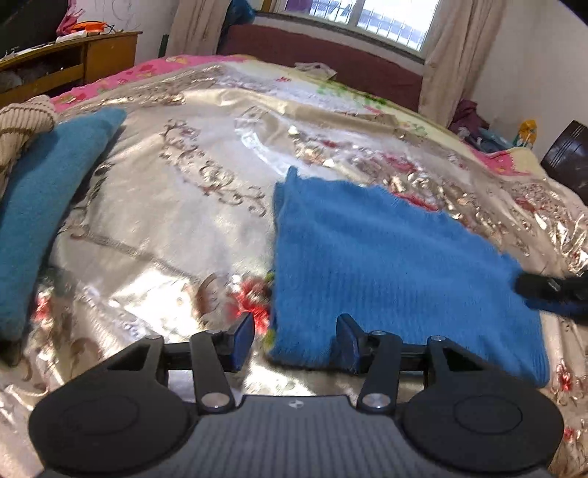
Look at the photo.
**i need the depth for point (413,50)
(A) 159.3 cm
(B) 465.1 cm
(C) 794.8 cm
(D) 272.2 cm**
A

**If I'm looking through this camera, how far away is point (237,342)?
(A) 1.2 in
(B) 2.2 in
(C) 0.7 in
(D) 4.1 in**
D

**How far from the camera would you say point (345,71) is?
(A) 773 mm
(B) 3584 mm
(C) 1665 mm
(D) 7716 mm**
C

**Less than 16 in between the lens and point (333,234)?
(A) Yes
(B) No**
A

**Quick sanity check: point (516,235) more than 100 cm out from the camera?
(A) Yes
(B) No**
B

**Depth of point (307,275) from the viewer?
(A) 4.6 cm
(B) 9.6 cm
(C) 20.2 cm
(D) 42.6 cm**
C

